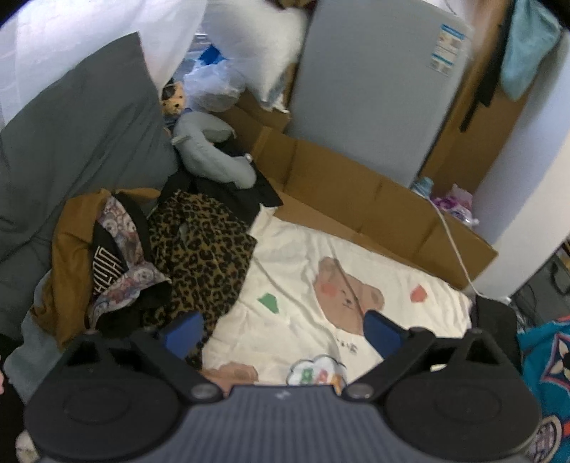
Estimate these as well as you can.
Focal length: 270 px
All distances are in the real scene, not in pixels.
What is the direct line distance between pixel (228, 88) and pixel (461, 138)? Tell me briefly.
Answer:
Straight-line distance, pixel (228, 88) to pixel (461, 138): 82.4 cm.
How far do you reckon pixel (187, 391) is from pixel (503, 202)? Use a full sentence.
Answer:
From pixel (187, 391) to pixel (503, 202) it is 96.0 cm.
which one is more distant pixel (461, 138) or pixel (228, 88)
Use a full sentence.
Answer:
Comparing how far pixel (461, 138) and pixel (228, 88) are from the camera, the farther is pixel (461, 138).
